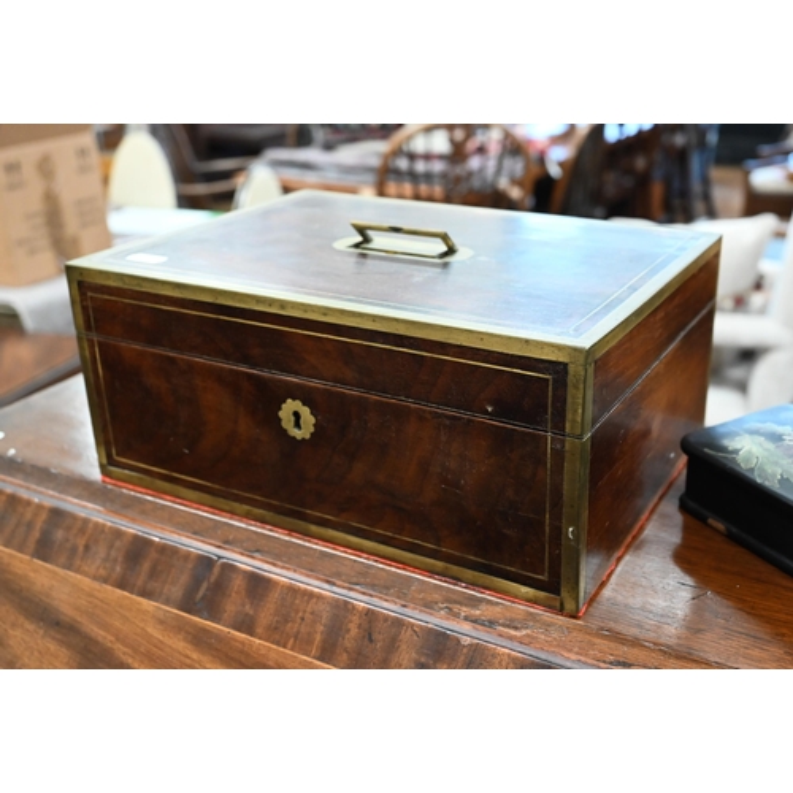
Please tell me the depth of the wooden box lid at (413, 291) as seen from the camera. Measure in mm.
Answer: 905 mm
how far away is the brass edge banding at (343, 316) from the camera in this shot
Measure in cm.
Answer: 87.9 cm
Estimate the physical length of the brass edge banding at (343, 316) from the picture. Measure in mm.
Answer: 310 mm
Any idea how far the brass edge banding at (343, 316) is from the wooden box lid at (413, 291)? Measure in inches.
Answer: 2.1 in
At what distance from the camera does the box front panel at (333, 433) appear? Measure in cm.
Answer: 92.1 cm
